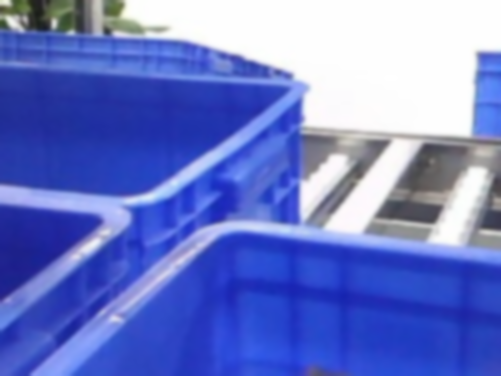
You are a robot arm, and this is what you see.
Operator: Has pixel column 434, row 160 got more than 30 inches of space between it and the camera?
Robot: yes
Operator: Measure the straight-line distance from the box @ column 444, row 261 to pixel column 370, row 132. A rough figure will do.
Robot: 30 inches
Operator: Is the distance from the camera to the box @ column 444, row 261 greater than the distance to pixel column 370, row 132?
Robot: no
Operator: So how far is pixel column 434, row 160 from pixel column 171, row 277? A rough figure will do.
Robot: 30 inches
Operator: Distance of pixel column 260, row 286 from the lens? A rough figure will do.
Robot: 20 inches
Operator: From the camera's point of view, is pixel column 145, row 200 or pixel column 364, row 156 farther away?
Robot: pixel column 364, row 156
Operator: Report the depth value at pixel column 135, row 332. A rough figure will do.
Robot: 16 inches
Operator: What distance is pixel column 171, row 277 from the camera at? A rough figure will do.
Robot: 17 inches
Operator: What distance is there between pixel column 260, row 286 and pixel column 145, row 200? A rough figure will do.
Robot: 4 inches
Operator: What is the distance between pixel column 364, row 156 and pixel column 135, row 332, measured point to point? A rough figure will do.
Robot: 31 inches
